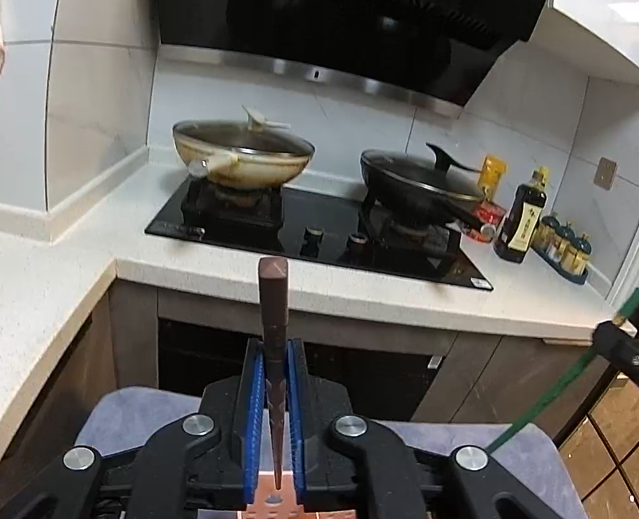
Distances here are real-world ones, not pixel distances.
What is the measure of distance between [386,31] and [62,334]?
954 millimetres

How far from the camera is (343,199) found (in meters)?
1.132

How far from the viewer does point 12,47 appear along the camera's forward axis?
1.366 feet

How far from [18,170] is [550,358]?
1216 mm

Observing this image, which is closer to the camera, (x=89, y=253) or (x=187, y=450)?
(x=187, y=450)

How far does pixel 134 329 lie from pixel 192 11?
0.775 meters

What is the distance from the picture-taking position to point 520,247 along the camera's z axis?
3.342 feet

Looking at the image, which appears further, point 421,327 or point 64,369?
point 421,327

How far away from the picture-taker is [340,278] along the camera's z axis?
72.6cm

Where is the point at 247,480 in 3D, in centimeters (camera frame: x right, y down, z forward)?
(-1.3, 4.2, 6.5)

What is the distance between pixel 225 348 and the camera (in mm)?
722

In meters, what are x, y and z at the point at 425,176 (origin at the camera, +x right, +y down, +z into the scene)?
(0.236, -0.180, 0.824)

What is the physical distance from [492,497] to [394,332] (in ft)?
2.283

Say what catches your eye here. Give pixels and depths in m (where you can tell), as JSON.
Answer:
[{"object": "brown chopstick", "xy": [272, 319]}, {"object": "stove", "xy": [319, 236], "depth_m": 0.781}, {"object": "tan wok", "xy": [243, 154], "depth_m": 0.706}, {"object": "black pan", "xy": [420, 185], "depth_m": 0.793}, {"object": "blue-grey cloth", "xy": [528, 455], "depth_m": 0.481}]

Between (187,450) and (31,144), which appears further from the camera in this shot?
(31,144)

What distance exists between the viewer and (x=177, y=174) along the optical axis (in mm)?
1039

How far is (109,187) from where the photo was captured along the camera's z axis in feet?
2.672

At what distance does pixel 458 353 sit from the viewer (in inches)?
30.86
